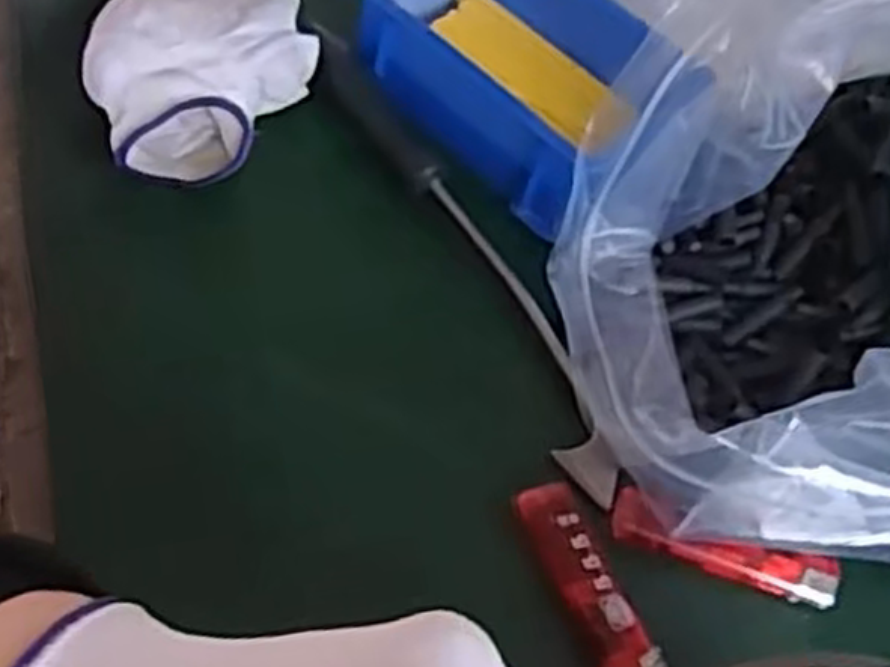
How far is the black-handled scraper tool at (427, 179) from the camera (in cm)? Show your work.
Opposite edges: (316, 24), (614, 501)
True span across the view ≈ 24.0 cm
Apparent span = sqrt((614 - 316)^2 + (501 - 24)^2) = 562 px
Focal length ≈ 1150 px
Distance from the camera = focal length * true span / apparent span = 1150 * 24.0 / 562 = 49.1 cm
